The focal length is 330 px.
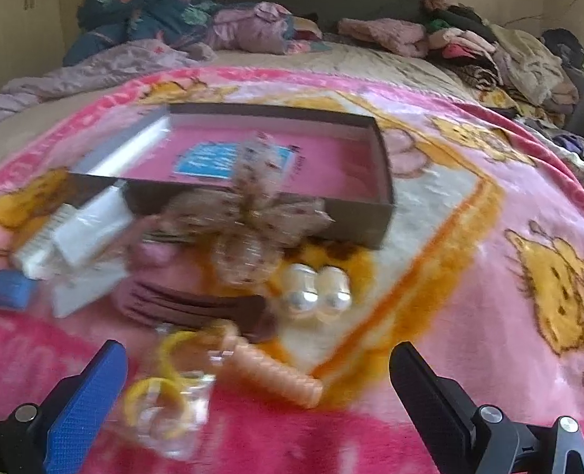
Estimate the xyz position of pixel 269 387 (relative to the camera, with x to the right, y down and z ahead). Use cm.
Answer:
(-1.1, 8.2, 16.4)

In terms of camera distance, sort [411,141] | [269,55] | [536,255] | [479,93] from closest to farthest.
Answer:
[536,255]
[411,141]
[269,55]
[479,93]

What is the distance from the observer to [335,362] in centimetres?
18.7

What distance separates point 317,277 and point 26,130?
2.544ft

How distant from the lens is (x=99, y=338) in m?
0.181

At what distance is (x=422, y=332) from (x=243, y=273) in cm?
12.8

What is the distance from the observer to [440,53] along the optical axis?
1402 mm

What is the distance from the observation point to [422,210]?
12.00 inches

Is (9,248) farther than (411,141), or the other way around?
(411,141)

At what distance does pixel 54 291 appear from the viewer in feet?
0.648

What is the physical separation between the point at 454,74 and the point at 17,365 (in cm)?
180.4

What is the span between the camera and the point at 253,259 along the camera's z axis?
218mm

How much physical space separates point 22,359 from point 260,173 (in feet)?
0.720

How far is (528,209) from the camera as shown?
1.120 ft

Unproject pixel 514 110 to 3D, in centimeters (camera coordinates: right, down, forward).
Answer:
(114.5, -65.1, 126.8)

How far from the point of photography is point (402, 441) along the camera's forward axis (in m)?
0.147

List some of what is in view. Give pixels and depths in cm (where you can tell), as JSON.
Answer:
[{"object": "floppy spotted bow", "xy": [246, 230], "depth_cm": 22.4}, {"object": "crinkly bag", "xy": [167, 410], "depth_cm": 14.3}, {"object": "springy peach coil tie", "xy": [278, 376]}]

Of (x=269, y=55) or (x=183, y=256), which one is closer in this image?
(x=183, y=256)
